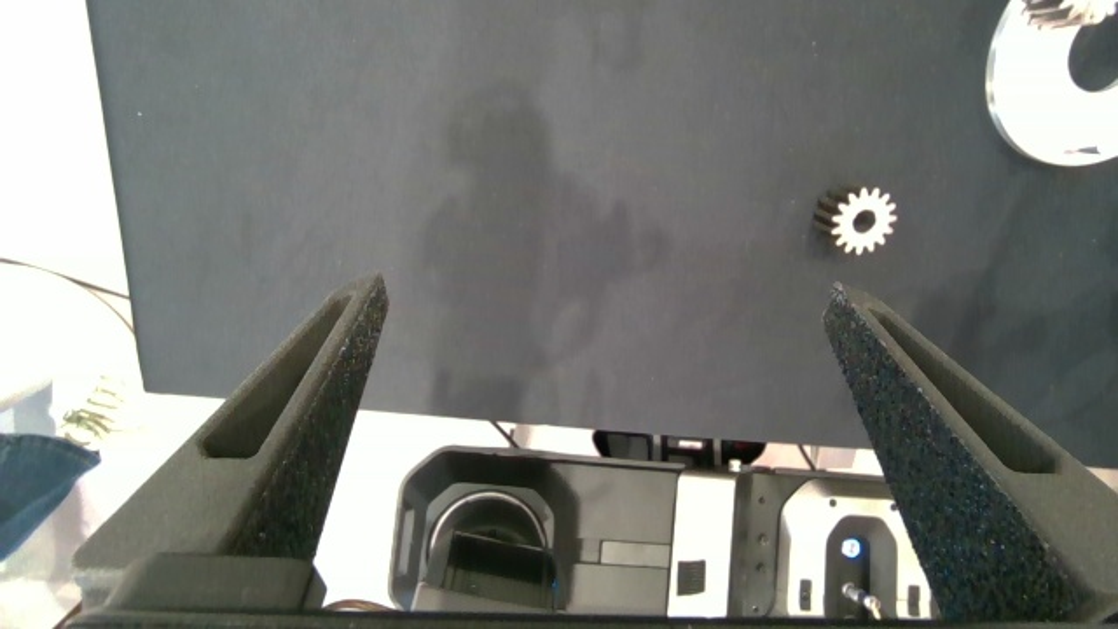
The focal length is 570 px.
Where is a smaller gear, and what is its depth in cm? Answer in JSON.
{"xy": [856, 217], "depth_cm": 36.3}
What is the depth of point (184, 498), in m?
0.069
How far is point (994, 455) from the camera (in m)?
0.086
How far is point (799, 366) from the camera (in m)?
0.412
